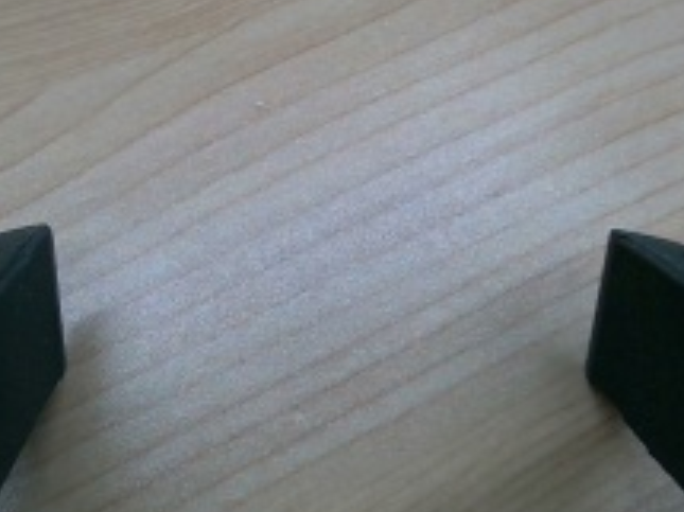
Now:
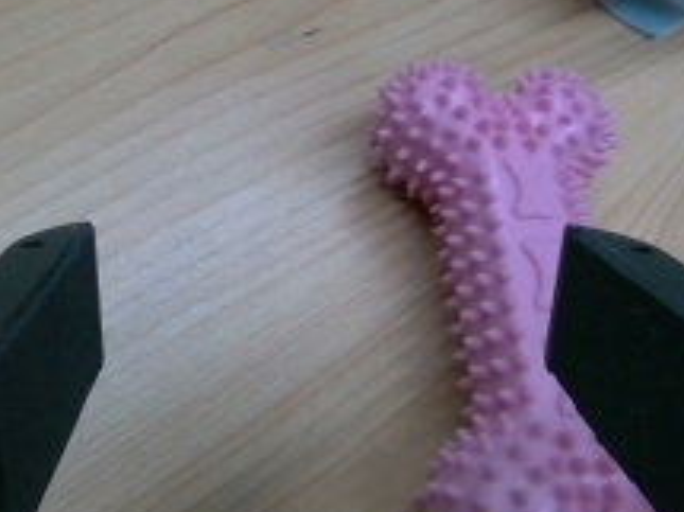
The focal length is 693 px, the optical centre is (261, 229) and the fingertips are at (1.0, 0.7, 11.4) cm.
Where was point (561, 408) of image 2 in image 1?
out of view
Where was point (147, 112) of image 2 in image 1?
[551, 6]
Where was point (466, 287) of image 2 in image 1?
out of view
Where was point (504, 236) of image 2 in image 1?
out of view
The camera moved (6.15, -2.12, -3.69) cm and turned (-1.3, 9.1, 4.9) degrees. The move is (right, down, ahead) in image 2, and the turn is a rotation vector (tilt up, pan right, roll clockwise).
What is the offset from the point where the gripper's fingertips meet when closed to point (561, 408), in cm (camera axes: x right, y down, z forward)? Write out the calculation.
Match in image 1: out of view, so can't triangulate
Depth by eye ~ 12.7 cm
Right of the camera = (x - centre x) * depth / focal length = (561 - 261) * 12.7 / 693 = 5.5 cm
Down from the camera = (y - centre y) * depth / focal length = (408 - 229) * 12.7 / 693 = 3.3 cm
From the fingertips = (right, down, depth) - fingertips = (5.5, 3.3, 12.7) - (1.0, 0.7, 11.4) = (4.5, 2.6, 1.3) cm
Would closing now pinch that exact spot? no
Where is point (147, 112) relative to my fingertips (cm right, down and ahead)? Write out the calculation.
Match in image 1: (551, 6)
Lens distortion: small
With the camera's turn undone = (551, 6) rotated by (1.3, -9.1, -4.9) degrees = (411, -19)
Disparity in x = 411 - 147 = 264 px
Pixels from centre = 411 - 261 = 150 px
Depth = (focal length * move right - pixels from centre * move ahead) / disparity = (693 * 6.15 - 150 * (-3.69)) / 264 = (4261.95 - (-553.5)) / 264 = 4815.45 / 264 = 18.2 cm
Right of the camera = (x - centre x) * depth / focal length = (147 - 261) * 18.2 / 693 = -3.0 cm
Down from the camera = (y - centre y) * depth / focal length = (112 - 229) * 18.2 / 693 = -3.1 cm
From the fingertips = (right, down, depth) - fingertips = (-3.0, -3.1, 18.2) - (1.0, 0.7, 11.4) = (-4.0, -3.8, 6.8) cm
Would closing now pinch that exact spot? no
